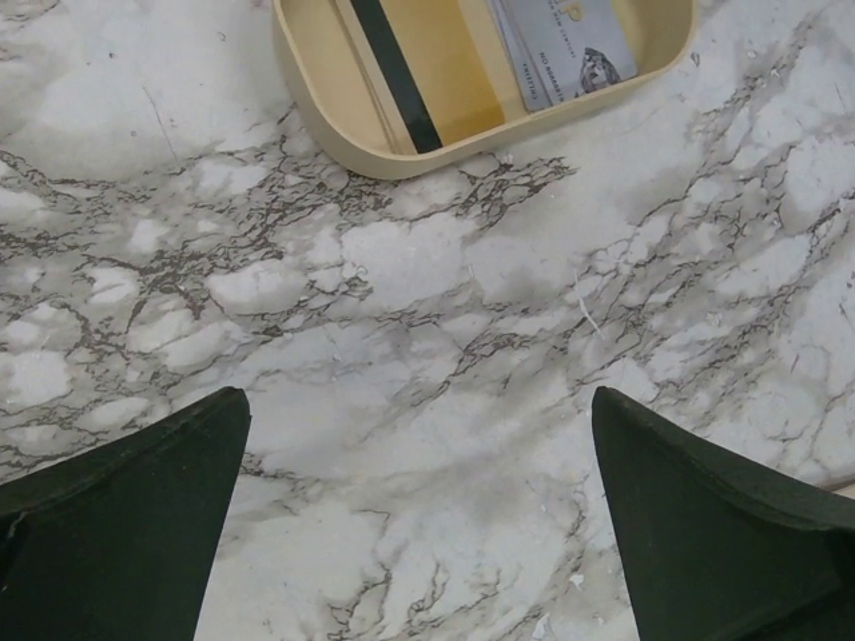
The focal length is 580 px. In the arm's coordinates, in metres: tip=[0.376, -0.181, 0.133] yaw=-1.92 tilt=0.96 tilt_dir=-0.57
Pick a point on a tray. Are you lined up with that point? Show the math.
Tray: pixel (655, 27)
Where the gripper would land if lowered straight down: (349, 383)
Gap right in the image ≈ 0.146 m
Gap up in the image ≈ 0.175 m
Image right, in the arm's axes = (cos(yaw), sin(yaw)) = (cos(-1.92), sin(-1.92)) = (-0.342, -0.940)
Image up, in the arm's axes = (-sin(yaw), cos(yaw)) = (0.940, -0.342)
Move = gap right * image right + gap up * image up = 0.146 * (-0.342, -0.940) + 0.175 * (0.940, -0.342) = (0.115, -0.197) m
New position = tip + move = (0.376, -0.181) + (0.115, -0.197) = (0.491, -0.378) m
Distance to move = sqrt(0.115^2 + (-0.197)^2) = 0.228 m
Lined up (within 0.02 m)? 0.228 >= 0.02, so no
